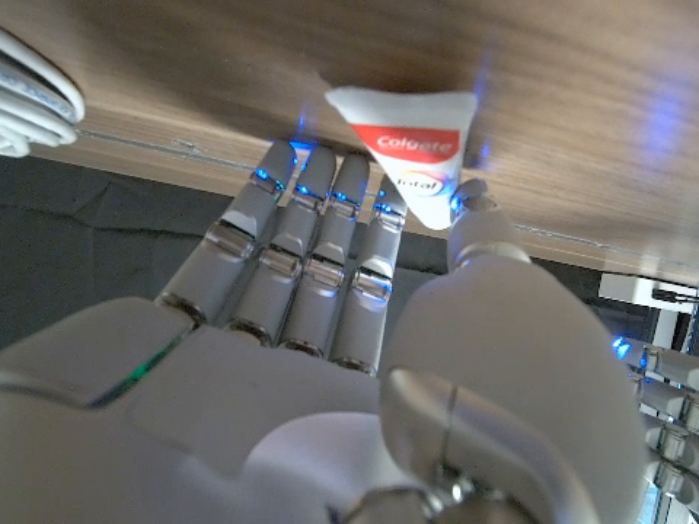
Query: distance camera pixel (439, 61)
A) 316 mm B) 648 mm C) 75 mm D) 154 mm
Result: C
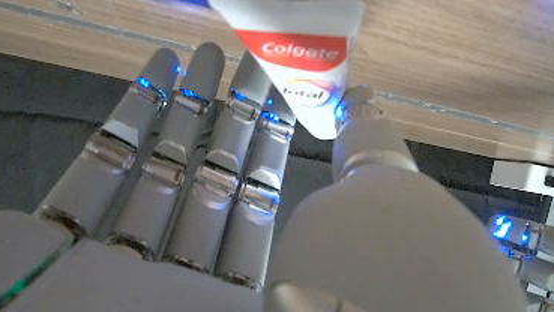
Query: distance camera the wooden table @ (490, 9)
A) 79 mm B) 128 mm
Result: B
